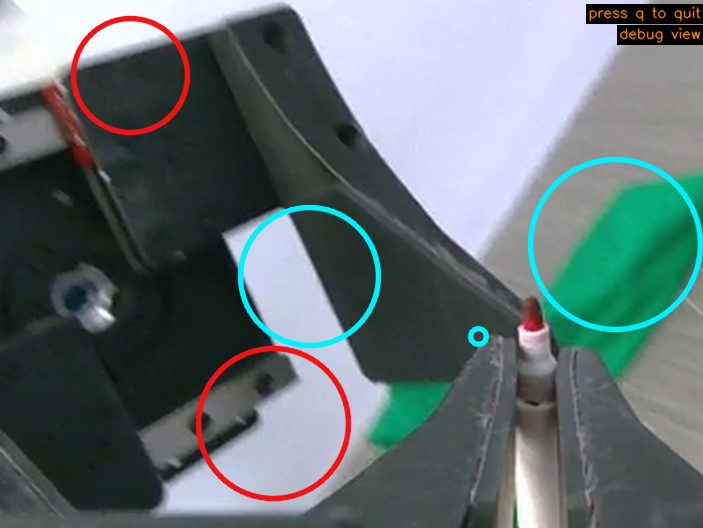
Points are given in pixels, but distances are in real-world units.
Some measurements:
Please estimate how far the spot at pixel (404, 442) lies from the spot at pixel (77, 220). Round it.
Approximately 0.15 m
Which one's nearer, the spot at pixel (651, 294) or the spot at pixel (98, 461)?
The spot at pixel (98, 461)
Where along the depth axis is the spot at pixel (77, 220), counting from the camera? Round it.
Approximately 0.23 m
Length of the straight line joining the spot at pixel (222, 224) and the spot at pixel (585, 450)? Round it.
Approximately 0.15 m
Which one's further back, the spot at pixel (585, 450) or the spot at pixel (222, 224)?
The spot at pixel (222, 224)
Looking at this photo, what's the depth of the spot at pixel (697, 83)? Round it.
Approximately 0.64 m
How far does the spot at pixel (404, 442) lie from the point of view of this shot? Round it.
Approximately 0.10 m
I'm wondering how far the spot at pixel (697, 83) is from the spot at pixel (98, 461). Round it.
Approximately 0.55 m
